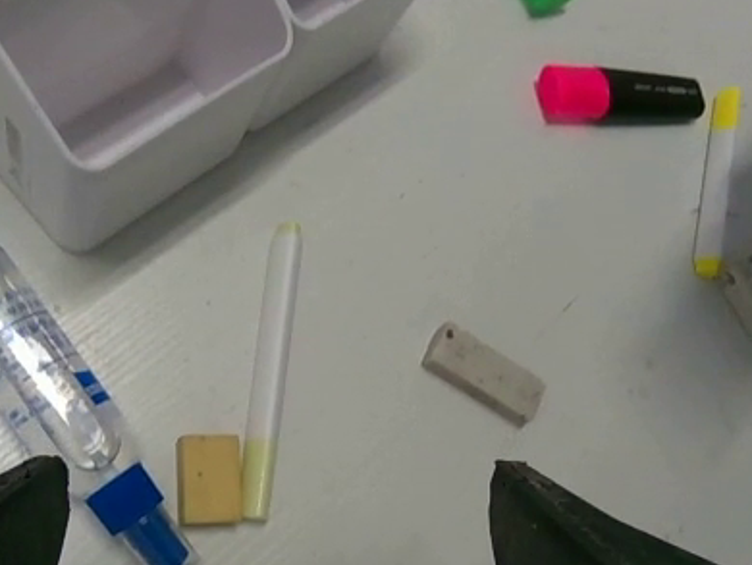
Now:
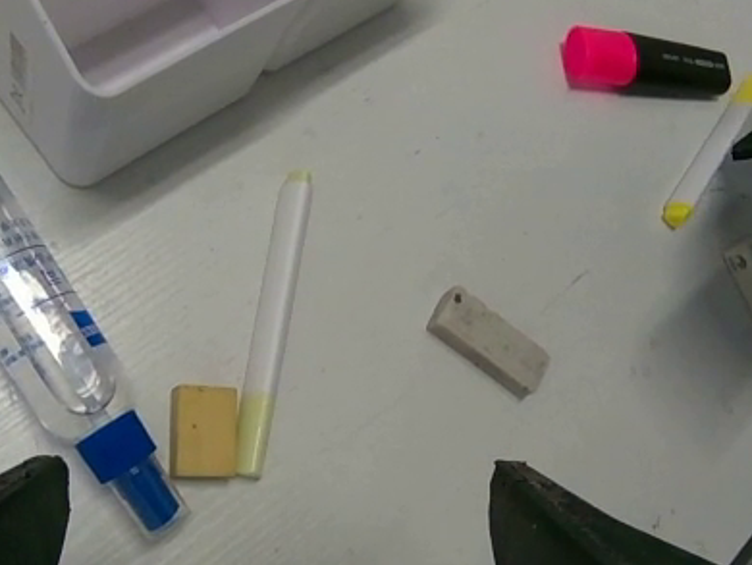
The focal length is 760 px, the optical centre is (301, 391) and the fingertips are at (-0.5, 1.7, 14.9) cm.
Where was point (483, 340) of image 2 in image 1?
[476, 372]
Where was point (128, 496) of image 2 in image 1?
[138, 546]
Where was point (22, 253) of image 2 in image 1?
[26, 320]
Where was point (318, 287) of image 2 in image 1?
[313, 332]
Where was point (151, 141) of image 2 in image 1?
[144, 205]
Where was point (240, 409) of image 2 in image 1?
[243, 455]
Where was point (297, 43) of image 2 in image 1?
[279, 103]
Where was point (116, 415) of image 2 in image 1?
[123, 469]
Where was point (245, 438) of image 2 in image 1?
[250, 483]
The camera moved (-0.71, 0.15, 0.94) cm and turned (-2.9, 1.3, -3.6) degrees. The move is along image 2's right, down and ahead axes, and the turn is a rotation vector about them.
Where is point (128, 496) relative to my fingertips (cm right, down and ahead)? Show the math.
Match in image 1: (138, 546)
Lens distortion: small
Corrected for the turn = (138, 546) rotated by (2.9, -1.3, 3.6) degrees = (113, 496)
Disparity in x = 113 - 128 = -15 px
Pixels from centre = 113 - 301 = -188 px
Depth = (focal length * move right - pixels from centre * move ahead) / disparity = (760 * (-0.71) - (-188) * 0.94) / (-15) = (-539.6 - (-176.72)) / (-15) = -362.88 / (-15) = 24.2 cm
Right of the camera = (x - centre x) * depth / focal length = (128 - 301) * 24.2 / 760 = -5.5 cm
Down from the camera = (y - centre y) * depth / focal length = (496 - 391) * 24.2 / 760 = 3.3 cm
From the fingertips = (right, down, depth) - fingertips = (-5.5, 3.3, 24.2) - (-0.5, 1.7, 14.9) = (-5.0, 1.6, 9.3) cm
Between the fingers? no
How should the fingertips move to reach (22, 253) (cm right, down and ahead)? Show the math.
Match in image 1: (26, 320)
Lens distortion: small
Corrected for the turn = (26, 320) rotated by (2.9, -1.3, 3.6) degrees = (11, 262)
Disparity in x = 11 - 22 = -11 px
Pixels from centre = 11 - 301 = -290 px
Depth = (focal length * move right - pixels from centre * move ahead) / disparity = (760 * (-0.71) - (-290) * 0.94) / (-11) = (-539.6 - (-272.6)) / (-11) = -267 / (-11) = 24.3 cm
Right of the camera = (x - centre x) * depth / focal length = (22 - 301) * 24.3 / 760 = -8.9 cm
Down from the camera = (y - centre y) * depth / focal length = (253 - 391) * 24.3 / 760 = -4.4 cm
From the fingertips = (right, down, depth) - fingertips = (-8.9, -4.4, 24.3) - (-0.5, 1.7, 14.9) = (-8.4, -6.1, 9.4) cm
Between the fingers? no
